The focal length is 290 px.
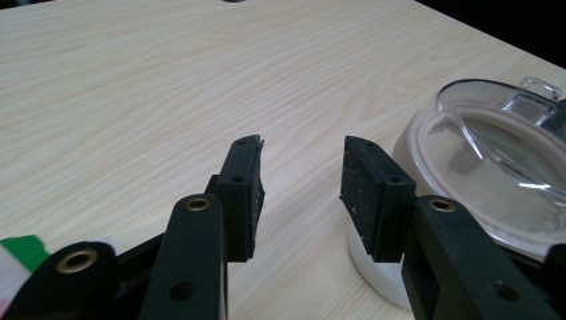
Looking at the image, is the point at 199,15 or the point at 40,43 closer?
the point at 40,43

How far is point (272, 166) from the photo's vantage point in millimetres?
222

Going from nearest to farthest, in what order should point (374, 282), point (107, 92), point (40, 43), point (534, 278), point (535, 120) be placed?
point (534, 278) → point (535, 120) → point (374, 282) → point (107, 92) → point (40, 43)

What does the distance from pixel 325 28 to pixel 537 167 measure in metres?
0.305

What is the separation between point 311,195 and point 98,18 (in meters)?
0.321

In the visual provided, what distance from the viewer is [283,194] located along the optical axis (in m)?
0.207

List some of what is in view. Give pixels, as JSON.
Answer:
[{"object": "jar", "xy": [495, 152]}]

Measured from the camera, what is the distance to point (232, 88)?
0.901ft

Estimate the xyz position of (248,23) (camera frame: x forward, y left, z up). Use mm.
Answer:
(357, 42, 170)

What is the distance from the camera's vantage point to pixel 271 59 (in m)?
0.313

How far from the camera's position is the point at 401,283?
6.13 inches

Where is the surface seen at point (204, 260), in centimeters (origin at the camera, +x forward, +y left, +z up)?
(5.6, 1.5, -1.9)

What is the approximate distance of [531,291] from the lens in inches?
1.95

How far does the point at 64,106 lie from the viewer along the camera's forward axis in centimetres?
23.8

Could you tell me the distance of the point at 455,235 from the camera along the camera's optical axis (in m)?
0.063

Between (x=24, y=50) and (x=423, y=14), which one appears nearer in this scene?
(x=24, y=50)

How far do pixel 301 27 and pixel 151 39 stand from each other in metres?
0.178

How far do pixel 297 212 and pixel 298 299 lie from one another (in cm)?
5.6
